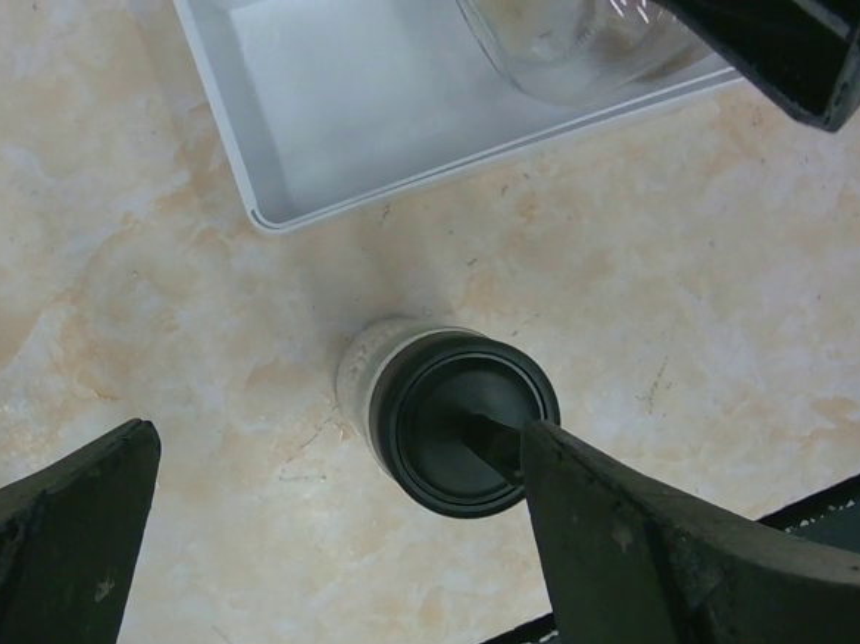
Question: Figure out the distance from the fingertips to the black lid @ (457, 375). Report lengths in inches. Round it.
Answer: Right now, the black lid @ (457, 375) is 3 in from the gripper tips.

